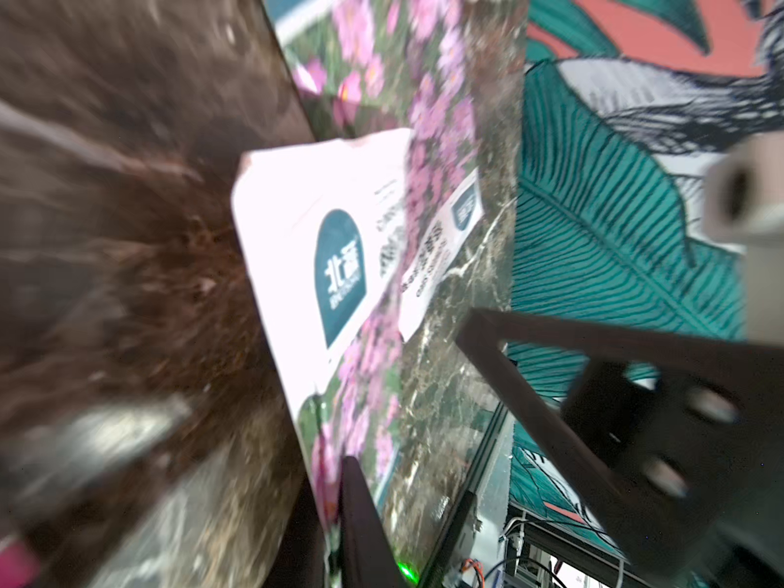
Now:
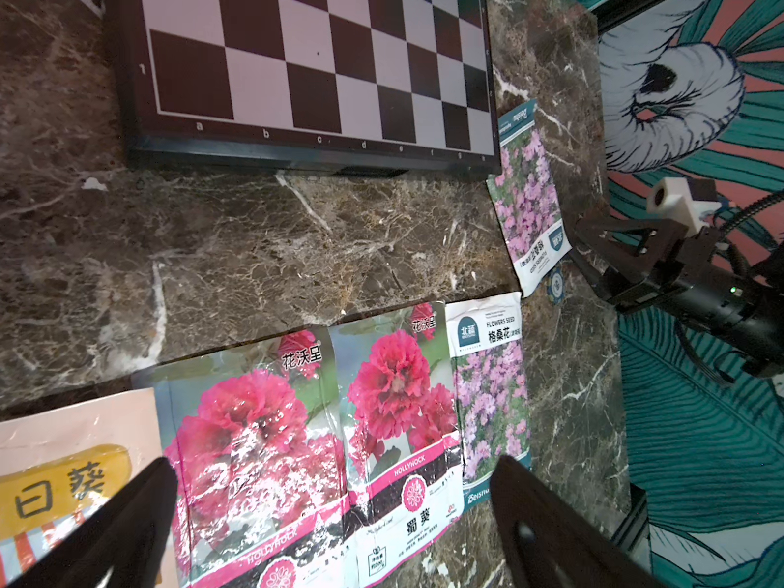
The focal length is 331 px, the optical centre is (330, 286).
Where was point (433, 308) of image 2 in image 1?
out of view
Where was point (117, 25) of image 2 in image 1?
out of view
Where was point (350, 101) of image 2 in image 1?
out of view
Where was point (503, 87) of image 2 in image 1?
out of view
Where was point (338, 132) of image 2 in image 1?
out of view
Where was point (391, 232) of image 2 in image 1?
out of view
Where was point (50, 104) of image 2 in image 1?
out of view
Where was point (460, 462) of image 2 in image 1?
out of view
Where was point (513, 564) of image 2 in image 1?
on the gripper
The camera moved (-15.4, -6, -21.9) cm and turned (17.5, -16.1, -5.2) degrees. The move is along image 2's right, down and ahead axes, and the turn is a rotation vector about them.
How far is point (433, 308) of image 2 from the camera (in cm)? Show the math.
Match in image 1: out of view, so can't triangulate
Depth by eye ≈ 26.8 cm
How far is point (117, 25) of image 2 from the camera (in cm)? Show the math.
Match in image 1: out of view, so can't triangulate
Depth by eye ≈ 13.4 cm
